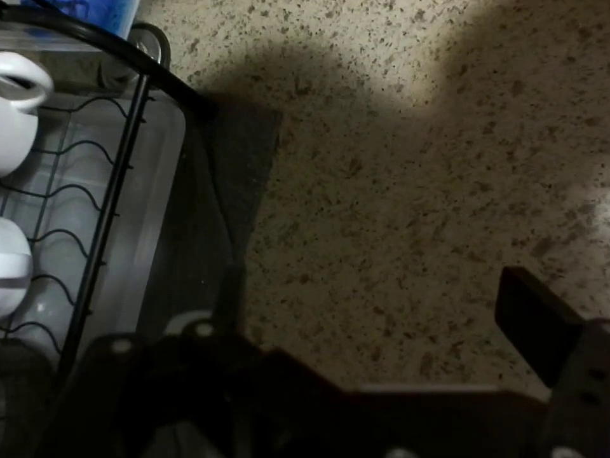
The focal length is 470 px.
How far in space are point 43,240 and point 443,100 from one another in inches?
12.87

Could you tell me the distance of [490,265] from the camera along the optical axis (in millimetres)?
312

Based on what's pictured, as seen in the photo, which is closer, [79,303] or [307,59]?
[79,303]

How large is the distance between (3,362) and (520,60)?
0.43m

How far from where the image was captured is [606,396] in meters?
0.09

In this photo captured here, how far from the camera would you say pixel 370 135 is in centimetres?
35.1

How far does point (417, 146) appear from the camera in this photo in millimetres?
338

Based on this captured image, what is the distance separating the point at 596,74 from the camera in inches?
12.19

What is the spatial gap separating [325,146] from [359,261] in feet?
0.30

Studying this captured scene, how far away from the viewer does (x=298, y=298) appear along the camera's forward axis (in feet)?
1.15

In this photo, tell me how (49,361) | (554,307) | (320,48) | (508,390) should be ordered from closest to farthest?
(554,307), (508,390), (49,361), (320,48)

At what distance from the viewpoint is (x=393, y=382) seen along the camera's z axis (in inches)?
12.58

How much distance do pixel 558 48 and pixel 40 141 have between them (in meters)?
0.40

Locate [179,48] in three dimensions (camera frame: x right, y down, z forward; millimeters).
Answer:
(-115, -164, 421)

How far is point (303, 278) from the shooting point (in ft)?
1.15

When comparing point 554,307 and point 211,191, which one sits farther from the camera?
point 211,191

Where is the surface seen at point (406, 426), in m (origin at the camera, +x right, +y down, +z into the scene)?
(0.017, 0.033, 0.080)

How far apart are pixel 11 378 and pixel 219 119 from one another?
263mm

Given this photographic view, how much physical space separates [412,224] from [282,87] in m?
0.15

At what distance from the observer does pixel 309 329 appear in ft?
1.13

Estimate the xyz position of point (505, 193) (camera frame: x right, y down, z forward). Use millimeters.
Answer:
(132, -24, 316)

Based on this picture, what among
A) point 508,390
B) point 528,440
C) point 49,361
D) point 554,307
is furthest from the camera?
point 49,361

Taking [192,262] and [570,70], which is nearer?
[570,70]
